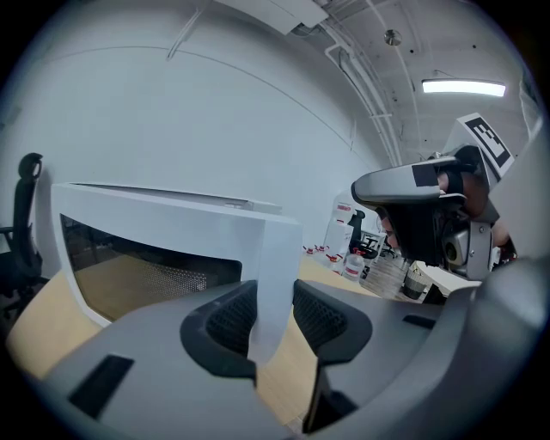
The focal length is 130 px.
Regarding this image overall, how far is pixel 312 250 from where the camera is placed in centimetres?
162.7

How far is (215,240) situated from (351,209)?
215.6cm

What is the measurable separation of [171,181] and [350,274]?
2.47m

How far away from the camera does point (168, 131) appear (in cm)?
69.0

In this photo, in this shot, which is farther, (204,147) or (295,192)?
(295,192)

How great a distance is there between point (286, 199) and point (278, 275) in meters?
1.39

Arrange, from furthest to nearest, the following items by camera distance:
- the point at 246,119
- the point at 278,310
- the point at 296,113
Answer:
1. the point at 296,113
2. the point at 246,119
3. the point at 278,310

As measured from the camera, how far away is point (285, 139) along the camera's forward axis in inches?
49.66

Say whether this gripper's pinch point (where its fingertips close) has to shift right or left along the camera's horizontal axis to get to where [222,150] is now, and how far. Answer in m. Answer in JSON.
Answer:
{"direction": "left", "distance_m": 0.428}

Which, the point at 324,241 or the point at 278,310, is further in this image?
the point at 324,241

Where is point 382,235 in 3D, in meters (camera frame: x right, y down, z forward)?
(2.697, 0.435, 2.640)

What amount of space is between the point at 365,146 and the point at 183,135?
3396 millimetres

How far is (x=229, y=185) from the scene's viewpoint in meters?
1.06

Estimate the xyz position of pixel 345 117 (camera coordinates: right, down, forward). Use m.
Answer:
(1.292, -1.791, 1.800)

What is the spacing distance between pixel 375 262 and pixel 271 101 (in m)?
4.11

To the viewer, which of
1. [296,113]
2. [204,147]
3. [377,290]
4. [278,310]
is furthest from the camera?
[377,290]

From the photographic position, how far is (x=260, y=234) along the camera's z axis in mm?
82

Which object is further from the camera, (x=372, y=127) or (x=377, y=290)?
(x=372, y=127)

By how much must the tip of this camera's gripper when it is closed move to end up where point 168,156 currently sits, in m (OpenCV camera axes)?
(-0.775, -0.496, 0.633)

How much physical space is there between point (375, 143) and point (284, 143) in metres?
3.42

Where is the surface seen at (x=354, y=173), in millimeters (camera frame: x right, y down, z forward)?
(1598, -876, 2252)

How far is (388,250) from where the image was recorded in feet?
12.57

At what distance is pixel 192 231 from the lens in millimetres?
72

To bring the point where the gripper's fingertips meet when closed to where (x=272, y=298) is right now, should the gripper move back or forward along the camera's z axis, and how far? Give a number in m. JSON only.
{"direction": "back", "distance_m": 0.026}

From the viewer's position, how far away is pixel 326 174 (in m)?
1.75

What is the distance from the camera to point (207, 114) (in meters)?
0.81

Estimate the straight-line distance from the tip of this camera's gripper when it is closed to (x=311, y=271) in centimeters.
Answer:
53.6
